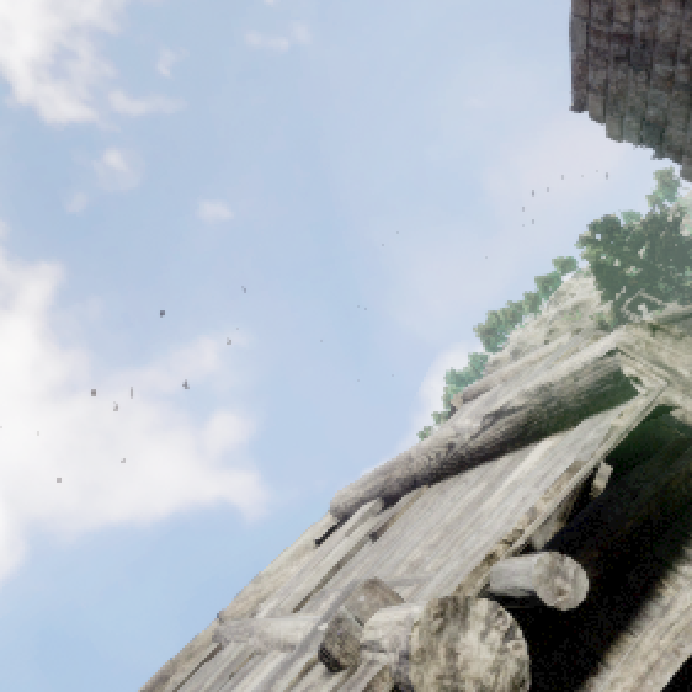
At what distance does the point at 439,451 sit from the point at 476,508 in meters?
1.73

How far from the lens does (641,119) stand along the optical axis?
49.5 feet

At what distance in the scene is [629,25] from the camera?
44.7 feet

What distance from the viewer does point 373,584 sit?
436 centimetres

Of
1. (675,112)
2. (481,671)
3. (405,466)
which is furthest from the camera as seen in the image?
(675,112)

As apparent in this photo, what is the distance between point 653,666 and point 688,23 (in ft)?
38.2

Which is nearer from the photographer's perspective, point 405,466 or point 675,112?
point 405,466

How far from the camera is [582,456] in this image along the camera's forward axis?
14.1 feet

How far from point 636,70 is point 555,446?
11.5 meters

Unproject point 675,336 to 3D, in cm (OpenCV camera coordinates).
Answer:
(195, -6, 476)

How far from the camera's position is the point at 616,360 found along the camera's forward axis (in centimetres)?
463

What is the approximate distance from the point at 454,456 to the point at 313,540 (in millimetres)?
3572

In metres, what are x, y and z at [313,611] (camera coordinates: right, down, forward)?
(-0.27, 2.18, 6.42)

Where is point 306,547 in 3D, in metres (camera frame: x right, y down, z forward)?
(-0.49, 2.50, 9.71)

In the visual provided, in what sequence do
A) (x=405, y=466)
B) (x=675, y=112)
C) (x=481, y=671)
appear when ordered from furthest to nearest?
(x=675, y=112), (x=405, y=466), (x=481, y=671)

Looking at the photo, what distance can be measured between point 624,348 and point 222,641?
5.79m

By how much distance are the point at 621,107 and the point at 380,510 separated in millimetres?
10418

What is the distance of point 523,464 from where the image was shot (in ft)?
17.6

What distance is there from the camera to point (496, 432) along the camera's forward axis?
19.8 ft

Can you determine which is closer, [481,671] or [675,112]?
[481,671]

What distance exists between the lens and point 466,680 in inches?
133

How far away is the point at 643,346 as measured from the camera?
15.4 feet
